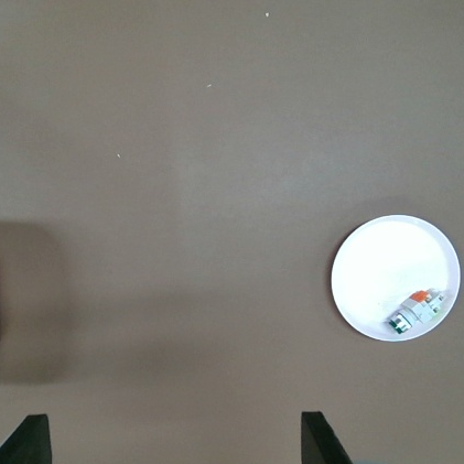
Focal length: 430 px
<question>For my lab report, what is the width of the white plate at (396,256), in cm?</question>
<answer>18.6 centimeters</answer>
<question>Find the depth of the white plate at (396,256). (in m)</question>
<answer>0.628 meters</answer>
